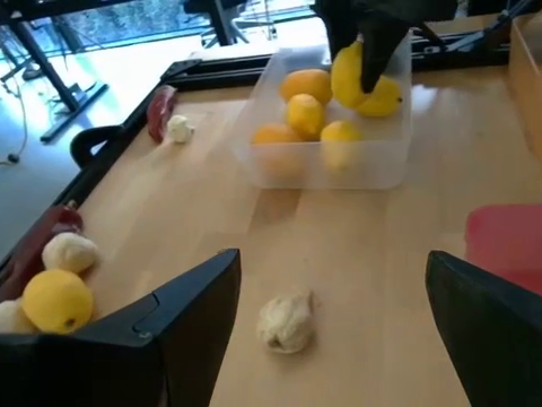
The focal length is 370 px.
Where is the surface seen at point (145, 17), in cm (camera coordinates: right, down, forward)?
(-114.7, -170.1, 342.6)

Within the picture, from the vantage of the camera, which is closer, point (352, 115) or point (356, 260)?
point (356, 260)

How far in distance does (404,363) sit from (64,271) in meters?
0.303

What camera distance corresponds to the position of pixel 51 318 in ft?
1.031

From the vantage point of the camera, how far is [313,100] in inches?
17.48

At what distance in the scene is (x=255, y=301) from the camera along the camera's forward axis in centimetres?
31.7

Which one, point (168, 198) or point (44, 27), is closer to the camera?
point (168, 198)

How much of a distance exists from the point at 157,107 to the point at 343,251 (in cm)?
38.0

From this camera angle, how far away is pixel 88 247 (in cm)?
38.4

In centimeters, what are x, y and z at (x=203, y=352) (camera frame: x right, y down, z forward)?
(-1.5, 3.4, 8.4)

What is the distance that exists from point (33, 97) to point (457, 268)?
3.927 m

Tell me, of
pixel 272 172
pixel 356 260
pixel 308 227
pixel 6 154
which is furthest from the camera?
pixel 6 154

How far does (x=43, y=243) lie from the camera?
398 mm

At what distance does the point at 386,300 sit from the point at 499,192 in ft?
0.521

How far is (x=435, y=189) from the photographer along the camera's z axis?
35.4cm

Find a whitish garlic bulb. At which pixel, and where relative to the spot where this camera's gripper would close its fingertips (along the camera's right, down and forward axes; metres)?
(286,320), offset (-0.006, 0.062, 0.149)

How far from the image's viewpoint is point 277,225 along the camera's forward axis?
0.373 m

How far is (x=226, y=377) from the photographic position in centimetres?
27.7
